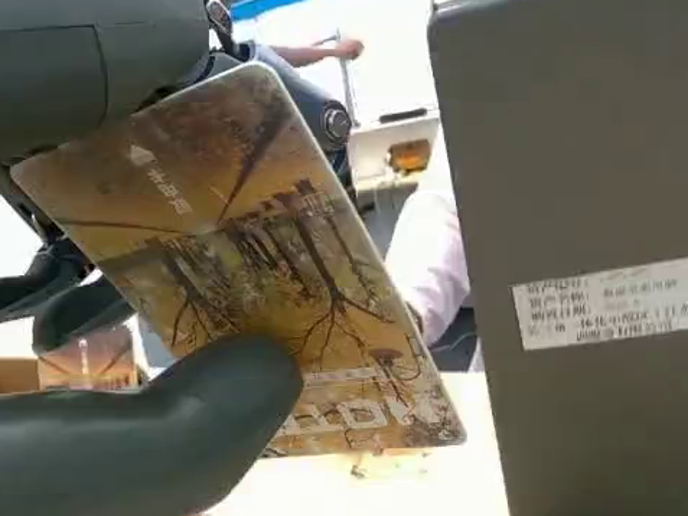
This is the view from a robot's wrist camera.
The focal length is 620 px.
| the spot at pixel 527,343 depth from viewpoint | 8.8in |
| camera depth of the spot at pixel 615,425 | 9.5in |
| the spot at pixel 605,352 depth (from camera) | 8.8in |
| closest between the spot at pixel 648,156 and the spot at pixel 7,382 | the spot at pixel 648,156 |
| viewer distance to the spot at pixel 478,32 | 7.0in |
